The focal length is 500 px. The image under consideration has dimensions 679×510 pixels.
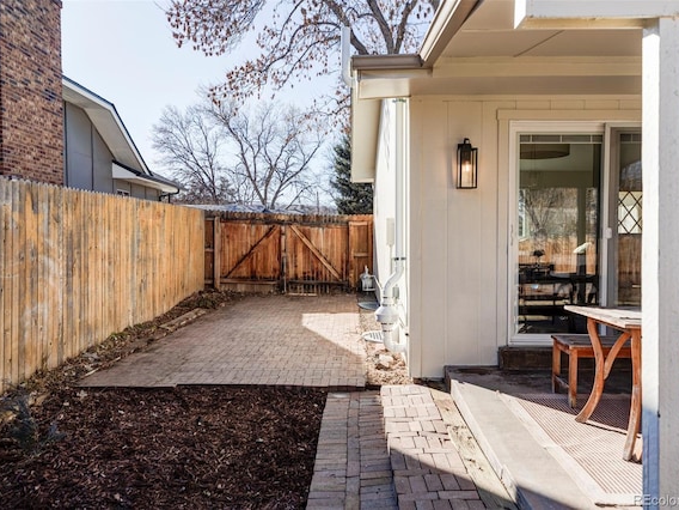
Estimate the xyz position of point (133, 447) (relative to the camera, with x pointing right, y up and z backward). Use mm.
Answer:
(-1391, -1294, -3338)

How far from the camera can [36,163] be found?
318 inches

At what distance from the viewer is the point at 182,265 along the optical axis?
963 cm

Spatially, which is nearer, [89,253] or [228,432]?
[228,432]

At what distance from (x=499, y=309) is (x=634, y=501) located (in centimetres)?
231

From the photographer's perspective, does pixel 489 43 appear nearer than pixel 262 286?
Yes

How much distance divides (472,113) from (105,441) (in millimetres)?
3901

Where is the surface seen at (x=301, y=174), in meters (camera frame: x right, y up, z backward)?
(-2.22, 4.73, -29.25)

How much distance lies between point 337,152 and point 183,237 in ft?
43.7

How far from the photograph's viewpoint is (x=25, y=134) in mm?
7780

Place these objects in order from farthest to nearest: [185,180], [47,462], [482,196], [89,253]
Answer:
[185,180]
[89,253]
[482,196]
[47,462]

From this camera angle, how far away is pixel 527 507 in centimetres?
229

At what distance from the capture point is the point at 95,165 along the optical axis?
11776mm

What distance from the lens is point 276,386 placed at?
14.7 ft

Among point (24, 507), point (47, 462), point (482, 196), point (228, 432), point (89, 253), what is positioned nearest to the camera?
point (24, 507)

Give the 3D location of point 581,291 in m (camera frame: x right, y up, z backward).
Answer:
(2.21, -0.33, -4.62)

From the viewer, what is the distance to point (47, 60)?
8.27 m

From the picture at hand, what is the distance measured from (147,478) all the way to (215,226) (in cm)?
909

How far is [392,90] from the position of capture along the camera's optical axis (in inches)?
167

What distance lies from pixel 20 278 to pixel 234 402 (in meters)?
2.21

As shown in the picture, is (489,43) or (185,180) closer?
(489,43)

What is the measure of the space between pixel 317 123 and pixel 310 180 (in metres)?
14.3

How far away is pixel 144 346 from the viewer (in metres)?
6.22
